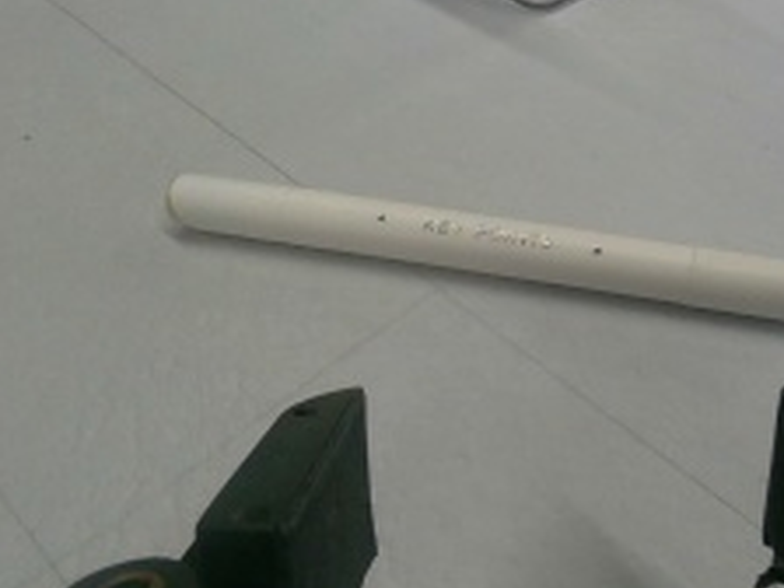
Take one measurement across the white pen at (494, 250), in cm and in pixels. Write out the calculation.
True size: about 1.2 cm
Edge pixels: (491, 274), (499, 219)
Apparent size = sqrt((499 - 491)^2 + (274 - 219)^2) = 56 px
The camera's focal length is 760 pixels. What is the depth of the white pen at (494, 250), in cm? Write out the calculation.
Distance from the camera = focal length * true size / apparent size = 760 * 1.2 / 56 = 16.3 cm
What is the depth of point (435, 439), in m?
0.148
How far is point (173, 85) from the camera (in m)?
0.216
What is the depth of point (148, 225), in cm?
18.2
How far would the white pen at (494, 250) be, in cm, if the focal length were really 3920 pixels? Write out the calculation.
Distance from the camera = focal length * true size / apparent size = 3920 * 1.2 / 56 = 84.0 cm
